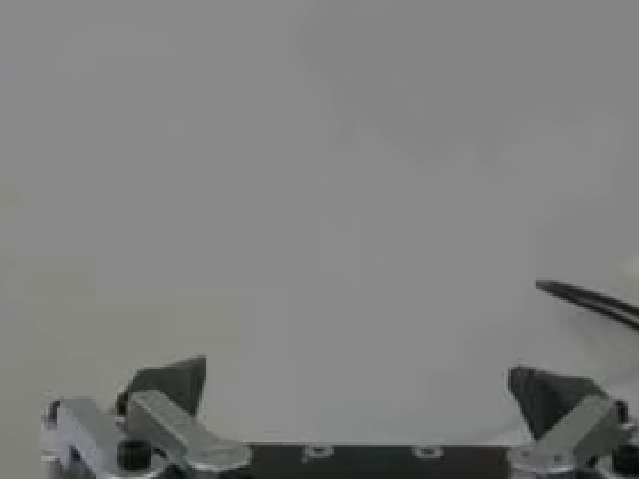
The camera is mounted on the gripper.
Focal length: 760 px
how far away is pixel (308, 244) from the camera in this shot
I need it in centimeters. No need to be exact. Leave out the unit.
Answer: 63
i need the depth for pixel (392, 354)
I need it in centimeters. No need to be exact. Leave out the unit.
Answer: 65
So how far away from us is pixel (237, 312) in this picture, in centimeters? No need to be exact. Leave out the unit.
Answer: 63
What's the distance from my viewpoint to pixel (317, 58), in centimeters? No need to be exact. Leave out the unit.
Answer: 60
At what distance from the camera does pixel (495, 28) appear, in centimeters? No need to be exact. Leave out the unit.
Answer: 61
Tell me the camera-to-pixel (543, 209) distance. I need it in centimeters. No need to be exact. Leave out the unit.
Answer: 64
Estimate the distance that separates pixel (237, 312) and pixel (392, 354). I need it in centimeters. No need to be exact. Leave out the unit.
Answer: 14
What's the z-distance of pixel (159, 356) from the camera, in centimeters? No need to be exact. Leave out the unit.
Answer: 63
